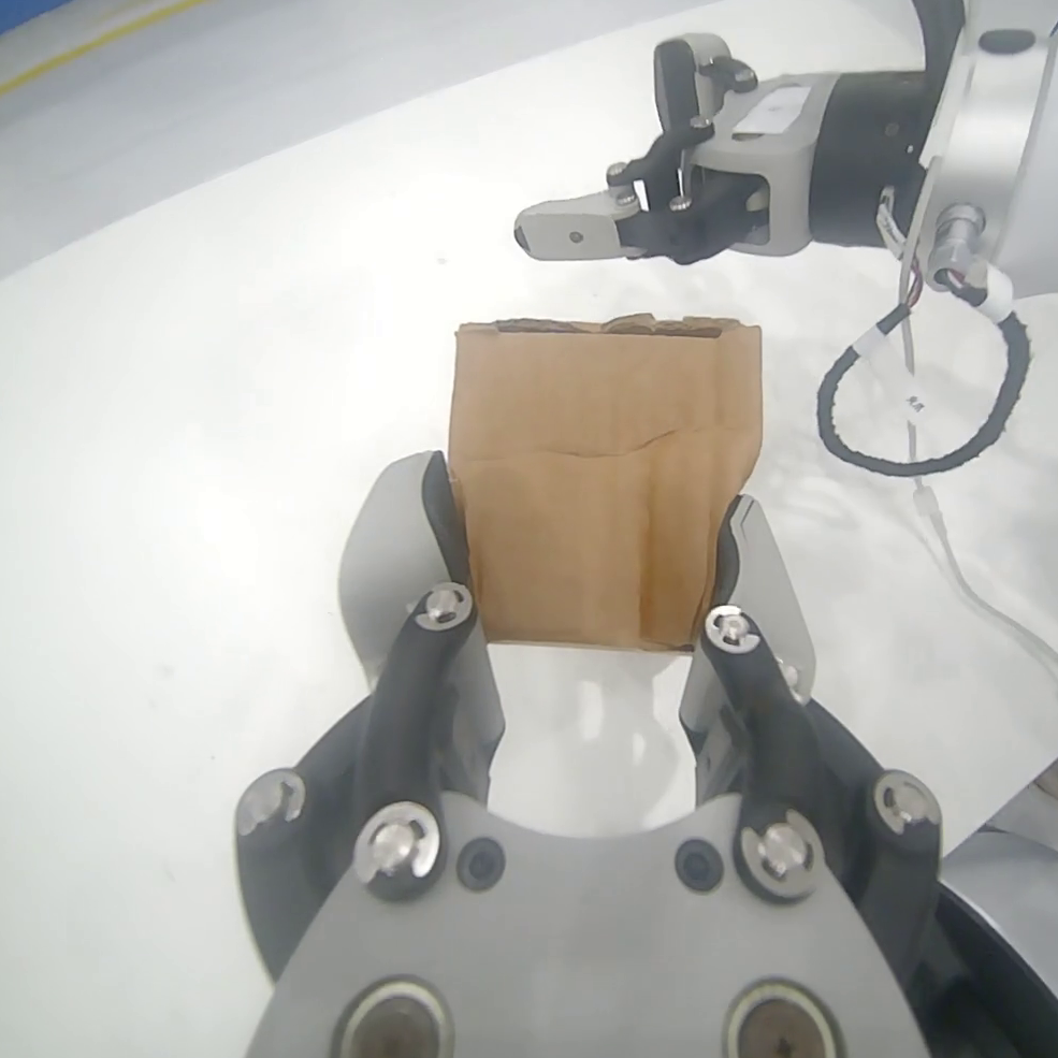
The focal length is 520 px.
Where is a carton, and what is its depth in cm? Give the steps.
Position in the image: (602, 489)
Opposite edges: (450, 472), (741, 487)
Span in the image = sqrt((741 - 450)**2 + (487 - 472)**2) = 291 px
Physical span ~ 7.0 cm
Distance = focal length * physical span / span in the image = 520 * 7.0 / 291 = 12.5 cm
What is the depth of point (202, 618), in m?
0.250
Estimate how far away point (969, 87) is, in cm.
13.3
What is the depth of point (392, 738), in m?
0.072
